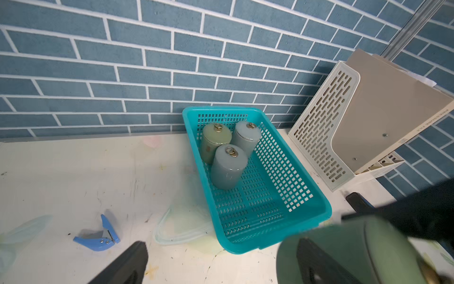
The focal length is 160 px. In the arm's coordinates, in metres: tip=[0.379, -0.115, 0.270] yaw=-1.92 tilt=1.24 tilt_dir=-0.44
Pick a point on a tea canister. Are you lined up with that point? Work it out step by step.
Tea canister: pixel (230, 158)
Spot straight below the gripper: below the image
Offset right in the image ~ 0.066 m
Offset up in the image ~ 0.218 m
Image right, in the arm's axes = (cos(yaw), sin(yaw)) = (cos(-1.92), sin(-1.92)) = (-0.342, -0.940)
Image up, in the arm's axes = (-sin(yaw), cos(yaw)) = (0.940, -0.342)
Move = offset right * image right + offset up * image up = 0.066 * (-0.342, -0.940) + 0.218 * (0.940, -0.342) = (0.182, -0.137) m
Target = tip + move = (0.379, -0.115) + (0.182, -0.137) = (0.561, -0.252) m
Distance to move = sqrt(0.182**2 + (-0.137)**2) = 0.228 m
Lined up (within 0.02 m)? 0.228 >= 0.02, so no
